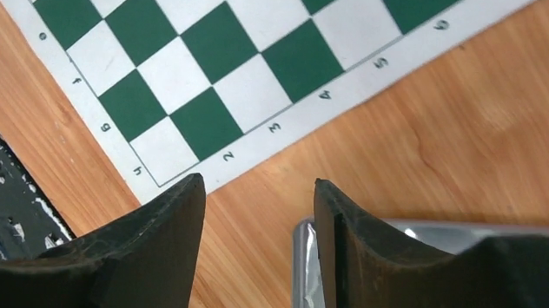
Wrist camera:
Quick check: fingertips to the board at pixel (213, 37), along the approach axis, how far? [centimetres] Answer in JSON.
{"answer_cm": 11.2}
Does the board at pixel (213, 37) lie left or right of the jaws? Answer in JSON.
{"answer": "left"}
